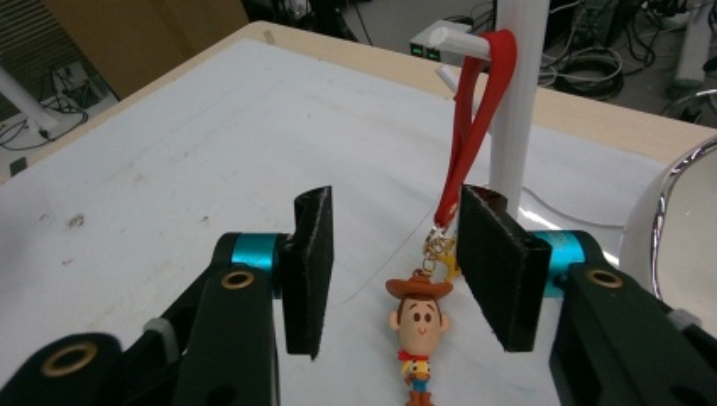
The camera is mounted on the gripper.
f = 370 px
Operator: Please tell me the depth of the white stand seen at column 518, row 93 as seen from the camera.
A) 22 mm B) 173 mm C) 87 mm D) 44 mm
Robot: B
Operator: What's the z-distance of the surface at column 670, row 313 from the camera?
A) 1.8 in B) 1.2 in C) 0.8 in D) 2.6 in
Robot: D
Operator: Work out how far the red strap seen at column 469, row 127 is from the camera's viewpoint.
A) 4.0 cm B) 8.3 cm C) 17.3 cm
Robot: C
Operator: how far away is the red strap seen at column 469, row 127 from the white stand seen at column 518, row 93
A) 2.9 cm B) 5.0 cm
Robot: A
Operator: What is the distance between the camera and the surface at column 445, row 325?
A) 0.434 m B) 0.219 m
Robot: B
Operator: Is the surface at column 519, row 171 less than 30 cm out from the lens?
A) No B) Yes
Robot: B
